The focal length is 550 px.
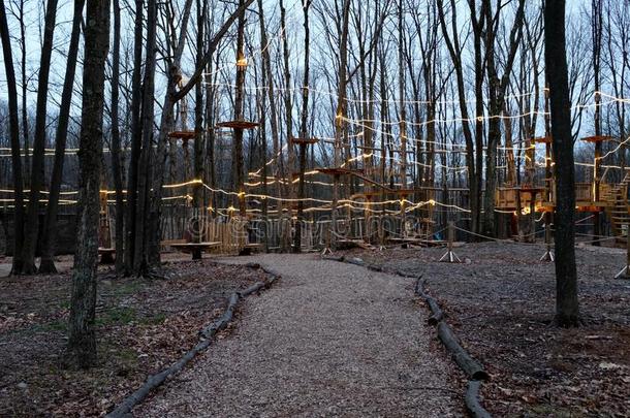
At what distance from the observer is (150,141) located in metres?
11.0

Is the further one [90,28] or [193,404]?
[90,28]

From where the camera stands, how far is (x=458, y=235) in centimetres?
3045

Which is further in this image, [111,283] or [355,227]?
[355,227]

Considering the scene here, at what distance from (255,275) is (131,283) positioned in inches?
98.6

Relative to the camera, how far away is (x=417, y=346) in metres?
5.75

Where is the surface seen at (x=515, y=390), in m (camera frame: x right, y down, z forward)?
(1.59, 1.44, 4.32)

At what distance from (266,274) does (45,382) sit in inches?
288

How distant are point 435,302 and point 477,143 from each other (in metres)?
13.3

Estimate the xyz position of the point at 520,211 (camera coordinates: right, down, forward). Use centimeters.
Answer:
(737, 7, 1967)

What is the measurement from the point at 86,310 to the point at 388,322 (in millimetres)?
3617

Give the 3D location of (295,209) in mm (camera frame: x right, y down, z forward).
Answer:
(-852, 0, 24406)

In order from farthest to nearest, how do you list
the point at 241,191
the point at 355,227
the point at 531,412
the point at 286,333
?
1. the point at 355,227
2. the point at 241,191
3. the point at 286,333
4. the point at 531,412

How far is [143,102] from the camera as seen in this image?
10.9 metres

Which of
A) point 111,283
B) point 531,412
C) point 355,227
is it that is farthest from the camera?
point 355,227

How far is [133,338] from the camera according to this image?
6.07m

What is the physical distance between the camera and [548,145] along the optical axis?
20000 mm

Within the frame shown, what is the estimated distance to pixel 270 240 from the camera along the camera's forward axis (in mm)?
27547

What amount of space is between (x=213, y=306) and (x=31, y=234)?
678cm

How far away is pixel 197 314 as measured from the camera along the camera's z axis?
7434mm

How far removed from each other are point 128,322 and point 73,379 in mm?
2226

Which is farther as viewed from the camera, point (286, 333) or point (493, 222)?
point (493, 222)

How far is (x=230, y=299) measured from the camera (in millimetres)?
8086
